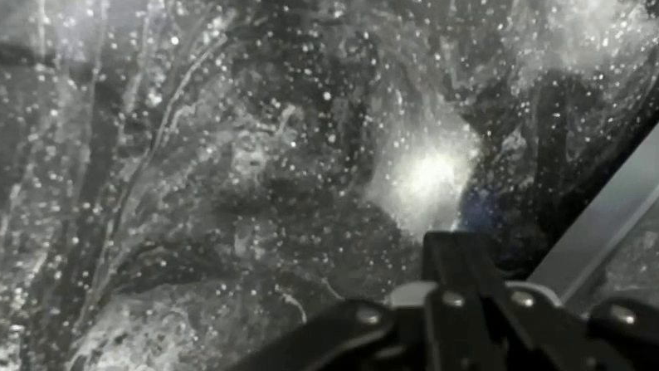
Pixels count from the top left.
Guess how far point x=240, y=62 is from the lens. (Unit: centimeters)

18

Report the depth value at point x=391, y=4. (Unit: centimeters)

18

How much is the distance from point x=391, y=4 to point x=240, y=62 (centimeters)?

5

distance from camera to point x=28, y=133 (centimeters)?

17

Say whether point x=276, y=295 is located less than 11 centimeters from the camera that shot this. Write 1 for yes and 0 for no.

0

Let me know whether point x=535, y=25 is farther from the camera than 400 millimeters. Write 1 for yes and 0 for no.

0

